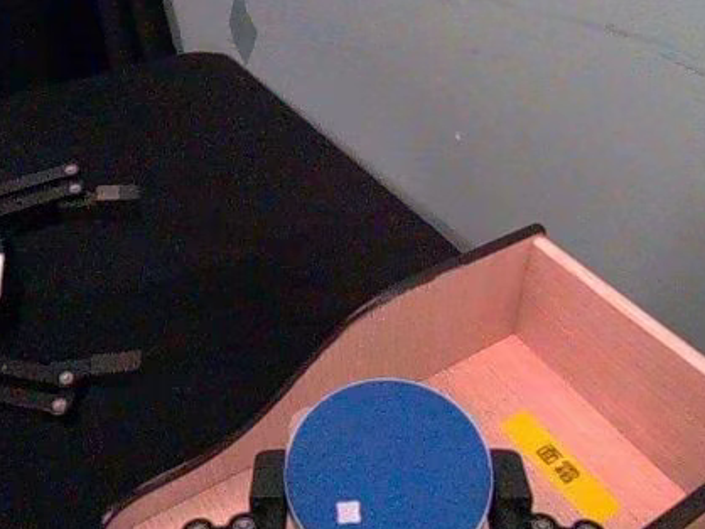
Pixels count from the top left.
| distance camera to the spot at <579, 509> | 228 mm |
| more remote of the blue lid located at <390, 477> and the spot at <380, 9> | the spot at <380, 9> |
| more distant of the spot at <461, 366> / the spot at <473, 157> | the spot at <473, 157> |
